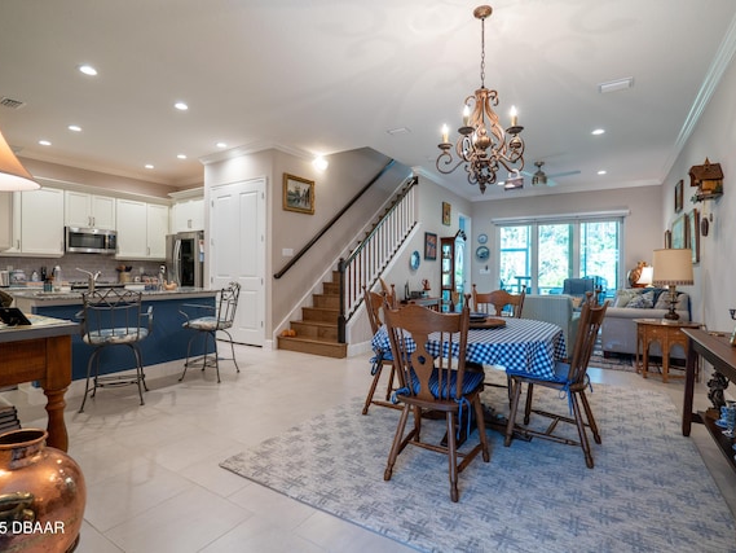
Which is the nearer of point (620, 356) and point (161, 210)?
point (620, 356)

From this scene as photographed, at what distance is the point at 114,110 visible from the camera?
14.1ft

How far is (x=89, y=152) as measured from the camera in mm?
5826

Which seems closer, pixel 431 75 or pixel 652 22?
pixel 652 22

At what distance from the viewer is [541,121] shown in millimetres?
4471

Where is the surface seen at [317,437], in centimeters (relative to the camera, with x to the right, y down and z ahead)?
(-33, 105, 250)

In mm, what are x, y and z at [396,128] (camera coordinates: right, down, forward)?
(362, -1857, 4783)

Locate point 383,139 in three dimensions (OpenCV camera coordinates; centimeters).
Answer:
(22, -187, 520)

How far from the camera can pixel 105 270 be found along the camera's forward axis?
6696 mm

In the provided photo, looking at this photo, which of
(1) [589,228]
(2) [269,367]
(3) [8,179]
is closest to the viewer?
(3) [8,179]

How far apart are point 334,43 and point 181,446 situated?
3.06 meters

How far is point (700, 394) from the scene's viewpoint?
11.2ft

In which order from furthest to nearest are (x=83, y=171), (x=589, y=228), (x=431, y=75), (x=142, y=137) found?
1. (x=589, y=228)
2. (x=83, y=171)
3. (x=142, y=137)
4. (x=431, y=75)

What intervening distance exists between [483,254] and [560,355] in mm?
6415

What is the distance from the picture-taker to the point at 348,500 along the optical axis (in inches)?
71.1

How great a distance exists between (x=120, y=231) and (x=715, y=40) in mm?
7993

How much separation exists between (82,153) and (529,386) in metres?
6.90

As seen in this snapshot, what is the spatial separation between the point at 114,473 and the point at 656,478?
113 inches

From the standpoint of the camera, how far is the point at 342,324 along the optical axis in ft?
16.1

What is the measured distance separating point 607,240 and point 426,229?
3932mm

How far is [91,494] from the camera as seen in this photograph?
1.87 m

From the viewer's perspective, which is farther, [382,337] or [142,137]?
[142,137]

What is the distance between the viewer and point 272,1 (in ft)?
8.33
